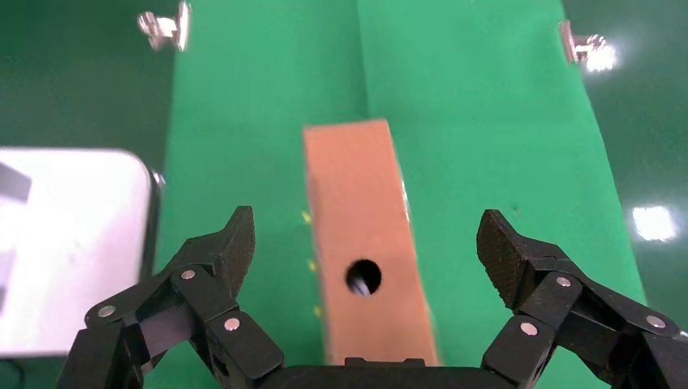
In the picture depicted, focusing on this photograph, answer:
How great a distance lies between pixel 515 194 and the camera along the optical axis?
17.87 inches

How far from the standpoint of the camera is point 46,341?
40.0cm

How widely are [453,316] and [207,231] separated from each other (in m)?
0.31

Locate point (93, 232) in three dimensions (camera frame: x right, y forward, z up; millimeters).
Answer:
(-312, 434, -42)

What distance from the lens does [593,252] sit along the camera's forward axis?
434 mm

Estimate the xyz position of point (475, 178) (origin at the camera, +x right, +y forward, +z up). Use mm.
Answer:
(167, 458, 26)

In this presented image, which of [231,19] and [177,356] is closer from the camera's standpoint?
[177,356]

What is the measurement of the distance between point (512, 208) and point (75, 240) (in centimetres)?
54.6

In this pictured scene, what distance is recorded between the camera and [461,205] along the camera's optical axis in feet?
1.47

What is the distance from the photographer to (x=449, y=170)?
0.46m

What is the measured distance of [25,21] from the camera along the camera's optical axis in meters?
0.52

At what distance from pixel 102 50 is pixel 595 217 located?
0.71 meters

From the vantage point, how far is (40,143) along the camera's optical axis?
46.6 cm

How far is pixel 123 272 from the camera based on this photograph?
0.42 metres

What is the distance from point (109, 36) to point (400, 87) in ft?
1.41

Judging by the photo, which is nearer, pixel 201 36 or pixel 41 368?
pixel 41 368

